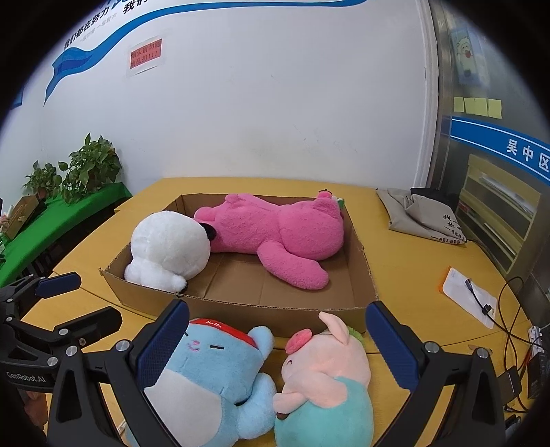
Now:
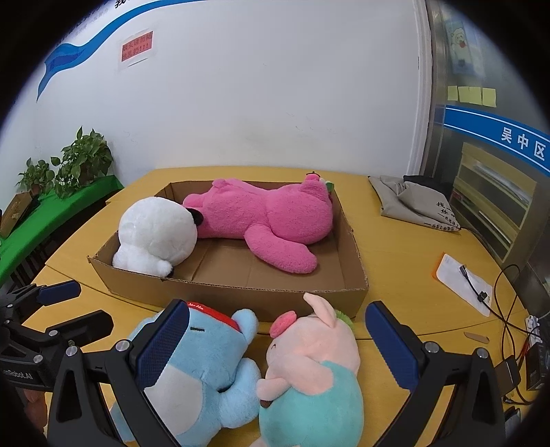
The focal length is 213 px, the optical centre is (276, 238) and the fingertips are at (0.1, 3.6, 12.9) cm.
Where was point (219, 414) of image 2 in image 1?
[237, 426]
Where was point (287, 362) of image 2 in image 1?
[304, 378]
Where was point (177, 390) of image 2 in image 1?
[198, 405]
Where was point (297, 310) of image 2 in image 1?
[312, 328]
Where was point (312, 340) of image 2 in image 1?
[327, 357]
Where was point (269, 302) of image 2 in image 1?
[285, 320]
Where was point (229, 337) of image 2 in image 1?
[247, 354]
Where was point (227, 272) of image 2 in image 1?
[240, 287]
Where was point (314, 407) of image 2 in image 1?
[328, 419]
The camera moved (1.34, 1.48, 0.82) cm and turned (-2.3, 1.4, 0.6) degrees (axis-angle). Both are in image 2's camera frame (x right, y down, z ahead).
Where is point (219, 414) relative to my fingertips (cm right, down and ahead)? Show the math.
Same point in image 1: (237, 426)
Lens distortion: too large to triangulate
Estimated depth ≈ 14.3 cm
Right of the camera ≈ -5.3 cm
Down from the camera ≈ 16.6 cm
Offset = (right, down, depth) - fingertips = (-5.3, 16.6, 14.3) - (0.1, 3.6, 12.9) = (-5.4, 13.0, 1.4) cm
Would closing now pinch that exact spot? no
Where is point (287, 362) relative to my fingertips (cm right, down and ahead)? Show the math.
Same point in image 1: (304, 378)
Lens distortion: too large to triangulate
Estimated depth ≈ 16.0 cm
Right of the camera ≈ 1.0 cm
Down from the camera ≈ 10.7 cm
Offset = (right, down, depth) - fingertips = (1.0, 10.7, 16.0) - (0.1, 3.6, 12.9) = (0.9, 7.1, 3.1) cm
Would closing now pinch that exact spot? no
